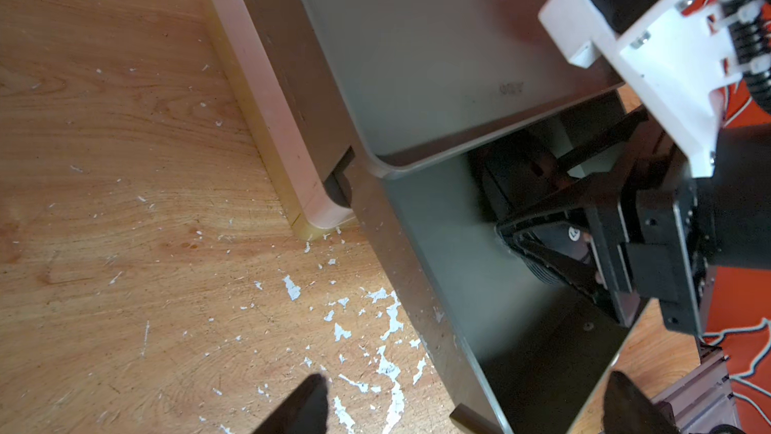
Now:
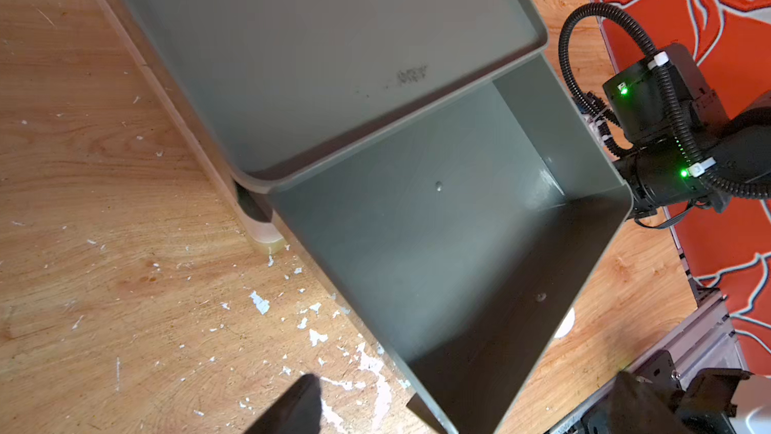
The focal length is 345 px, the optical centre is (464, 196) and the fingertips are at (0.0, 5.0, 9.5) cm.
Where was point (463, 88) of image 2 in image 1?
[555, 109]
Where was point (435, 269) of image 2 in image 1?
[489, 281]
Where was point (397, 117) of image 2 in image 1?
[501, 126]
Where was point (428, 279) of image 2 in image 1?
[481, 290]
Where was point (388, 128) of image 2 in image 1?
[493, 135]
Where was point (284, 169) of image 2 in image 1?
[405, 158]
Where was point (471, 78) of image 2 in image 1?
[562, 101]
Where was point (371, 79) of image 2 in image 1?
[477, 87]
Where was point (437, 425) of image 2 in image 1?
out of view
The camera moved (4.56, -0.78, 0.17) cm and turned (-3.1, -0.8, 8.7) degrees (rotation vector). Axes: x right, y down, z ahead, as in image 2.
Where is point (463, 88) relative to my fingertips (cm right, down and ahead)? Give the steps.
Match in image 1: (555, 109)
Lens distortion: small
Corrected for the turn = (555, 109) rotated by (3.1, 0.8, -8.7) degrees = (546, 75)
Shift in x = 546 − 463 = 83 px
Pixels from centre = 546 − 464 = 82 px
Depth = (focal length × move right − pixels from centre × move ahead) ÷ shift = (345 × 4.56 − 82 × 0.17) ÷ 83 = (1573.2 − 13.94) ÷ 83 = 1559.26 ÷ 83 = 18.8 cm
Right of the camera ≈ -0.1 cm
Down from the camera ≈ -5.5 cm
Offset = (right, down, depth) − fingertips = (-0.1, -5.5, 18.8) − (0.0, 5.0, 9.5) = (-0.1, -10.5, 9.3) cm
Between the fingers? no
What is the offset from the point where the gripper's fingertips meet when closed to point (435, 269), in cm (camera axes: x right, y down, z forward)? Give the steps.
Match in image 1: (489, 281)
Lens distortion: small
Corrected for the turn = (489, 281) rotated by (3.1, 0.8, -8.7) degrees = (505, 257)
Shift in x = 505 − 435 = 70 px
Pixels from centre = 505 − 464 = 41 px
Depth = (focal length × move right − pixels from centre × move ahead) ÷ shift = (345 × 4.56 − 41 × 0.17) ÷ 70 = (1573.2 − 6.97) ÷ 70 = 1566.23 ÷ 70 = 22.4 cm
Right of the camera ≈ -1.9 cm
Down from the camera ≈ 4.4 cm
Offset = (right, down, depth) − fingertips = (-1.9, 4.4, 22.4) − (0.0, 5.0, 9.5) = (-1.9, -0.6, 12.9) cm
Between the fingers? no
